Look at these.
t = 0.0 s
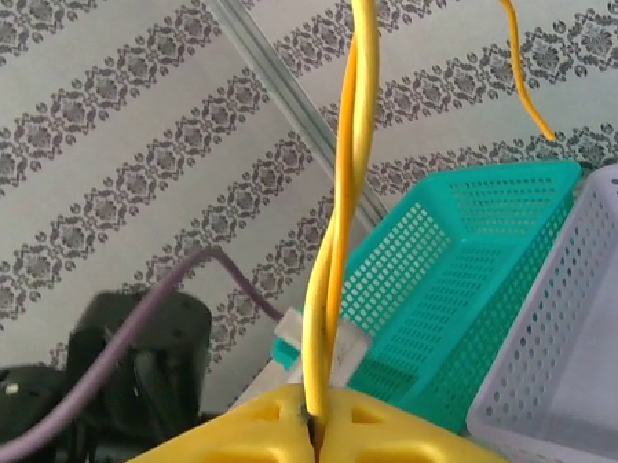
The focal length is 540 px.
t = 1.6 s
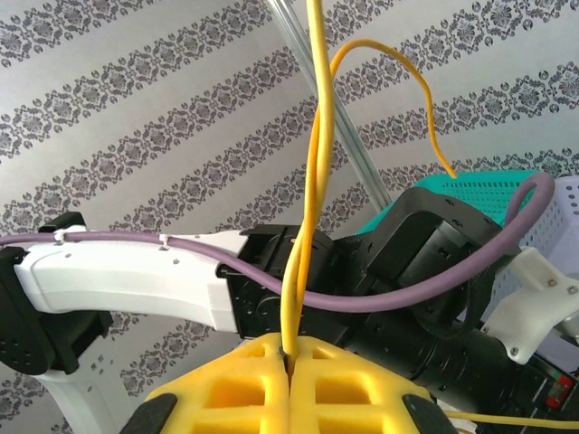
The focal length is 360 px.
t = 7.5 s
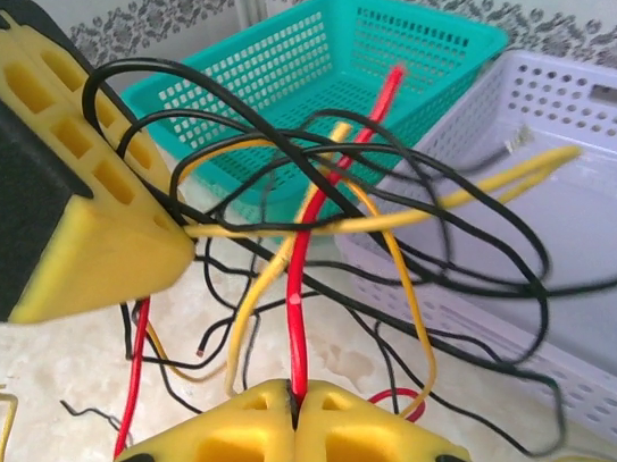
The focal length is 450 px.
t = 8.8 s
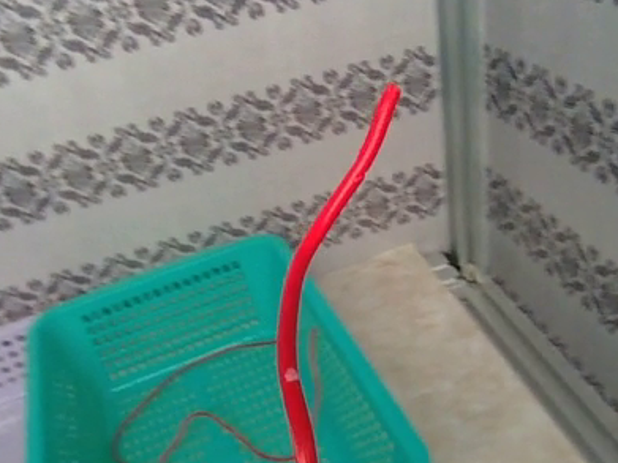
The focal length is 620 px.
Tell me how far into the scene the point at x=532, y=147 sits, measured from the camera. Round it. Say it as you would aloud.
fifty-nine centimetres
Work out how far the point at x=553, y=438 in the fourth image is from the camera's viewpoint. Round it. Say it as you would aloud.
fifty centimetres
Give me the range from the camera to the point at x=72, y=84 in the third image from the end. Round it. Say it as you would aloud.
sixty-nine centimetres
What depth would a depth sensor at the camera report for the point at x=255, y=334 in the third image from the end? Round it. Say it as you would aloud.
twenty-four centimetres
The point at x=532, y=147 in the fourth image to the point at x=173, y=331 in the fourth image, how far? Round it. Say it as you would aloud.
forty centimetres
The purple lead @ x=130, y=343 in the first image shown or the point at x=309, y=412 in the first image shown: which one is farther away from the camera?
the purple lead @ x=130, y=343 in the first image shown
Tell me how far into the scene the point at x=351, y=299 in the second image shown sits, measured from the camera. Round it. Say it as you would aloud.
eighteen centimetres
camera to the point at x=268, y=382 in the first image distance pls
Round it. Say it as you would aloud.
eighty-two centimetres
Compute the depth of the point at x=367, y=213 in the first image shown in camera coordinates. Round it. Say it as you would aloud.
one hundred three centimetres
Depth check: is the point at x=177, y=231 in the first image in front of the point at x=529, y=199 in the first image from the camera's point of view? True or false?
false
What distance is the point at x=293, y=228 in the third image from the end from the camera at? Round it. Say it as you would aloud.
twenty-seven centimetres
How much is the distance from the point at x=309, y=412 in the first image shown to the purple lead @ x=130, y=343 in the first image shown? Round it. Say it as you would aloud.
twenty centimetres
